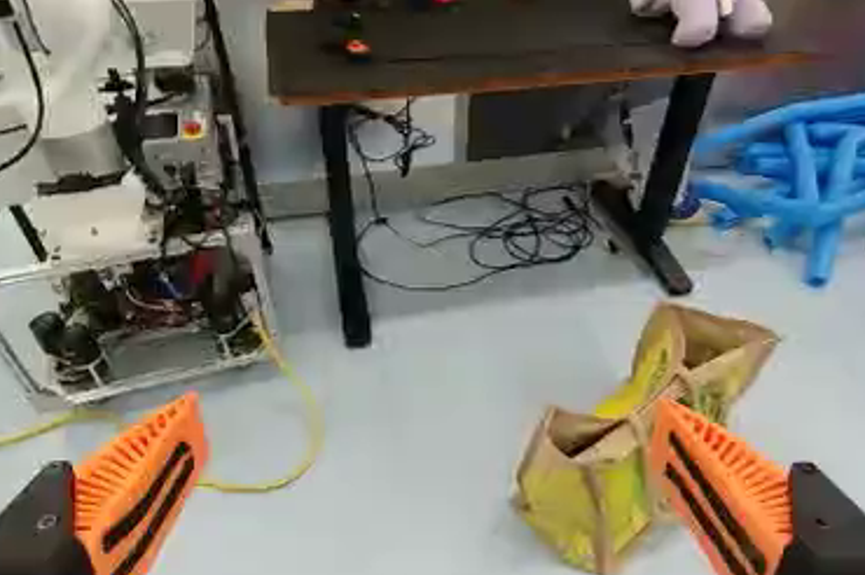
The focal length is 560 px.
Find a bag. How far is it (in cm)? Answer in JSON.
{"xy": [587, 501], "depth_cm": 88.2}
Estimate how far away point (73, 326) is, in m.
1.12
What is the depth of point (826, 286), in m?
1.53
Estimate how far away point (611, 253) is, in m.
1.64
